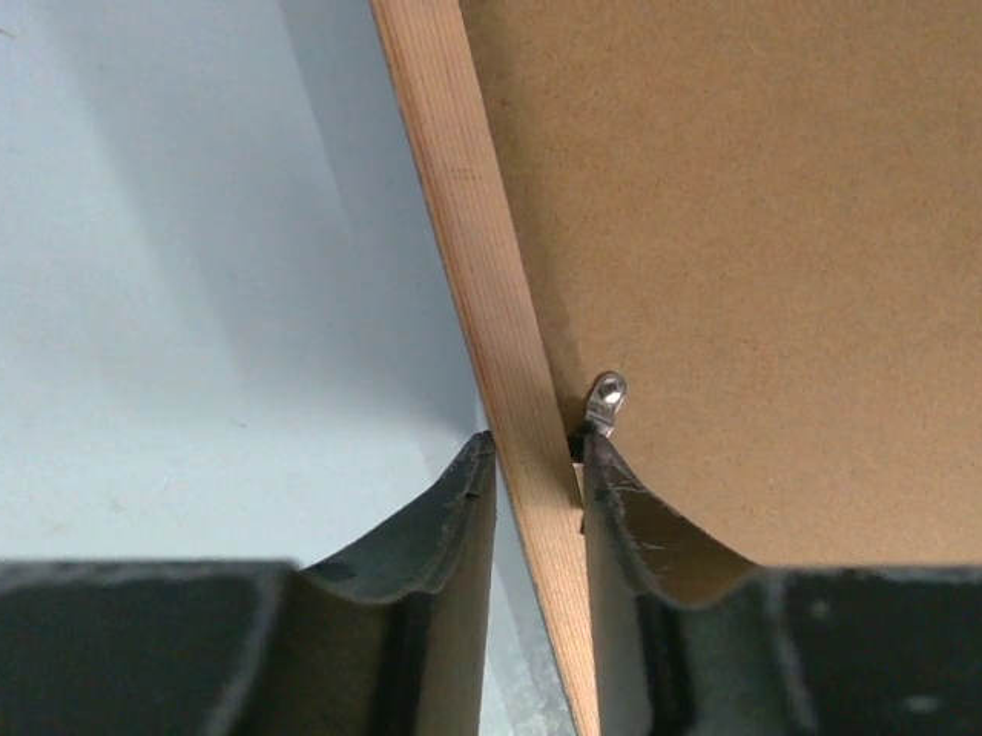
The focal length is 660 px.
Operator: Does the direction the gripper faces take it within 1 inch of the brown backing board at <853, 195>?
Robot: no
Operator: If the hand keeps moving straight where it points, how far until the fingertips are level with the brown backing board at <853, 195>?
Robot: 4.7 centimeters
